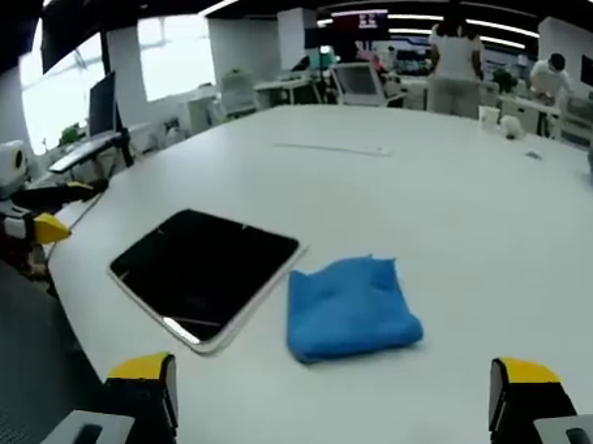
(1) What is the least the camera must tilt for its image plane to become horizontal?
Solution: 58°
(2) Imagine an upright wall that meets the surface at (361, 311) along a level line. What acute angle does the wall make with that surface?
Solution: 85°
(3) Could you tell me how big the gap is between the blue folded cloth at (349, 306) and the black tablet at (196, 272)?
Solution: 2.5 cm
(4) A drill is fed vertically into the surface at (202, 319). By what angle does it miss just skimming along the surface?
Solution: 89°
